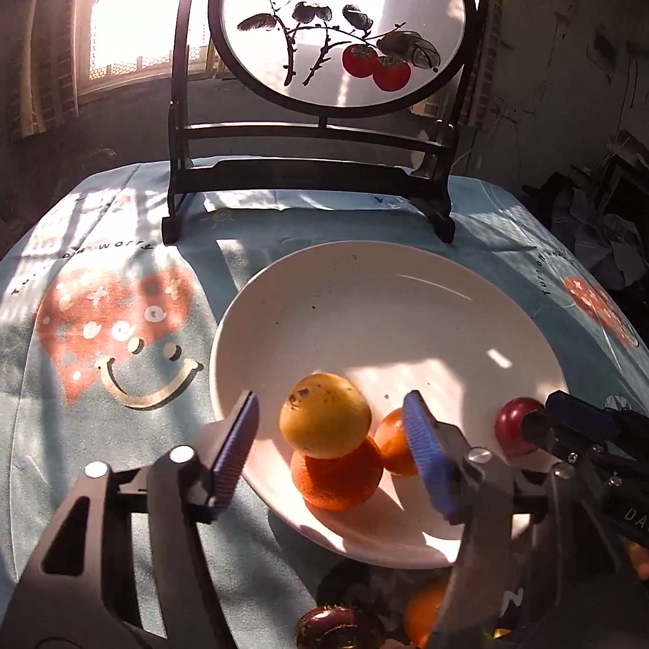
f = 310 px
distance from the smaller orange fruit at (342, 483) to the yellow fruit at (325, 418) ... 0.043 meters.
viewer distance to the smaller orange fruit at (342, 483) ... 0.122 meters.
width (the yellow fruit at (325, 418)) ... 0.032 meters.
